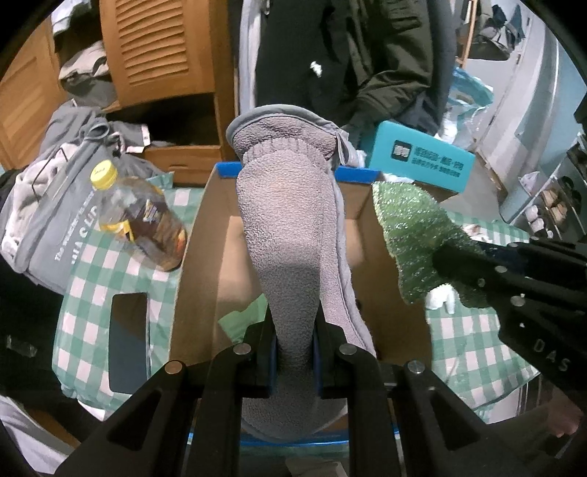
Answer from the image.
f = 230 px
Identify the one closer to the camera: the spot at pixel x=243, y=281 or the spot at pixel x=388, y=312.
[1] the spot at pixel x=243, y=281 [2] the spot at pixel x=388, y=312
[2] the spot at pixel x=388, y=312
Distance of the spot at pixel x=396, y=257 from the lens?
[1] 78 mm [2] 124 mm [3] 197 mm
[2] 124 mm
How far is the spot at pixel x=343, y=346 from me, looking through this camera?
[1] 79 mm [2] 48 mm
[1] 79 mm
Depth estimate for the spot at pixel x=444, y=294, please.
[1] 441 mm [2] 277 mm
[2] 277 mm
How far is the spot at pixel x=457, y=286 from me, looking through this camera?
[1] 107 mm [2] 57 mm [3] 30 mm
[1] 107 mm
camera to the spot at pixel x=245, y=298 distance pls
[1] 1184 mm [2] 590 mm [3] 294 mm
[3] 294 mm
